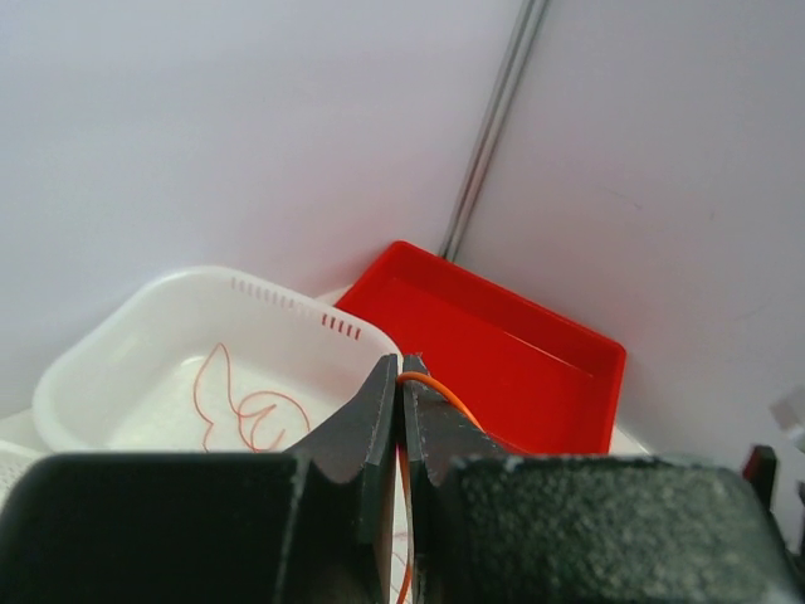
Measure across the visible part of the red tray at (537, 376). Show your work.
True size ≈ 43.8 cm
Opposite edges: (349, 291), (614, 418)
Size in pixels = √((614 - 349)² + (418 - 291)²) = 294 px
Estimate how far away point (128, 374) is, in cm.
60.1
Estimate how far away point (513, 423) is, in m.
0.751
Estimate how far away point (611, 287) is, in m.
0.802
